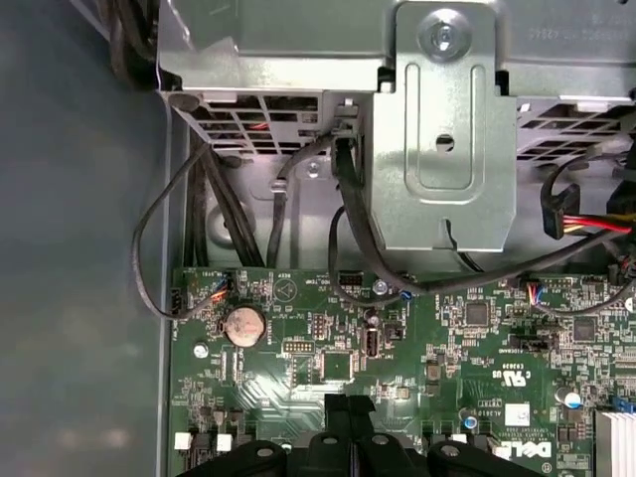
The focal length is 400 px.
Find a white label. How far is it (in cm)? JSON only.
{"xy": [522, 449], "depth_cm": 20.6}
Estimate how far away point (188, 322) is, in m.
0.209
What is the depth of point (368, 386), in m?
0.207
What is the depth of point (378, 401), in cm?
20.7
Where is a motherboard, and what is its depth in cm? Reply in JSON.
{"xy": [469, 367], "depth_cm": 20.8}
